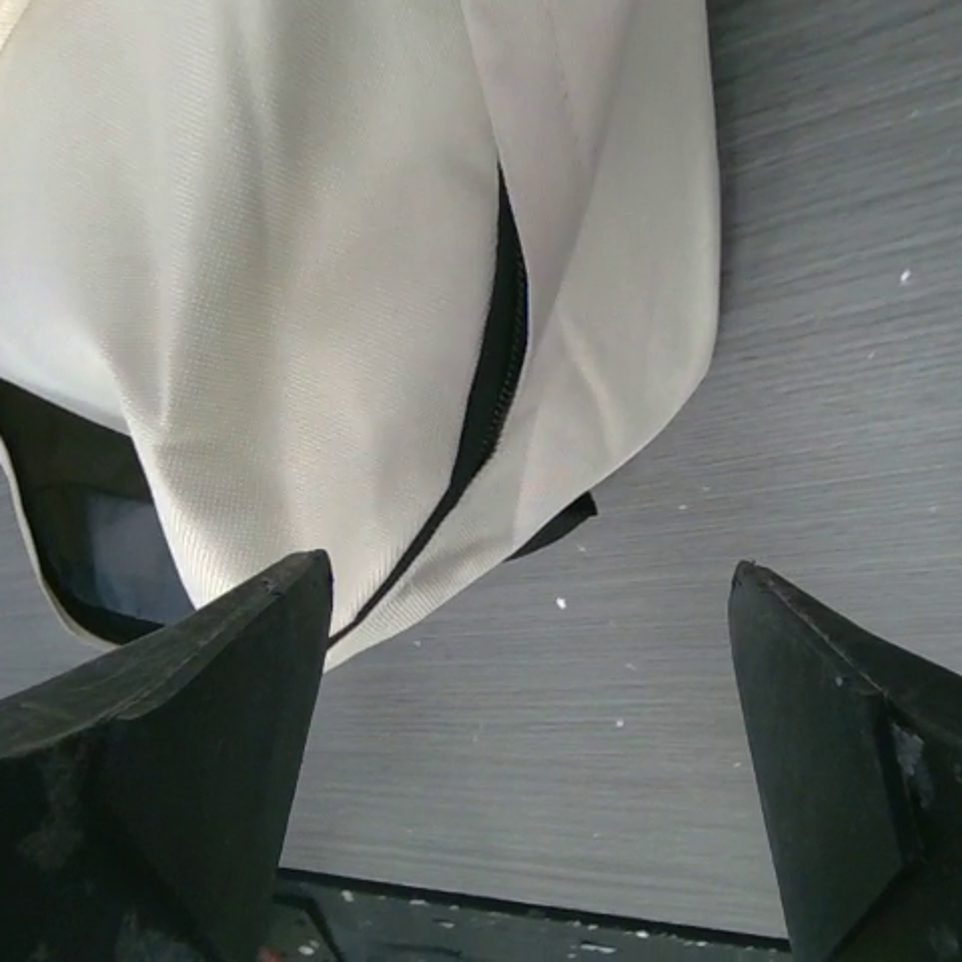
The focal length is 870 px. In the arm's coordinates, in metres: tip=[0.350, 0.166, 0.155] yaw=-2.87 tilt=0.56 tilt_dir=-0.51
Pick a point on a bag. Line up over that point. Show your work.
Bag: pixel (279, 249)
Going straight down, the gripper lands at: (714, 343)
Error right in the picture ≈ -0.067 m
Error up in the picture ≈ 0.044 m
Picture right, in the arm's axes = (cos(yaw), sin(yaw)) = (cos(-2.87), sin(-2.87)) = (-0.963, -0.268)
Picture up, in the arm's axes = (-sin(yaw), cos(yaw)) = (0.268, -0.963)
Move = error right × picture right + error up × picture up = -0.067 × (-0.963, -0.268) + 0.044 × (0.268, -0.963) = (0.076, -0.024) m
Target = tip + move = (0.350, 0.166) + (0.076, -0.024) = (0.426, 0.142) m
Length of the move = √(0.076² + (-0.024)²) = 0.080 m
Lined up before moving (within 0.02 m)? 0.080 ≥ 0.02, so no
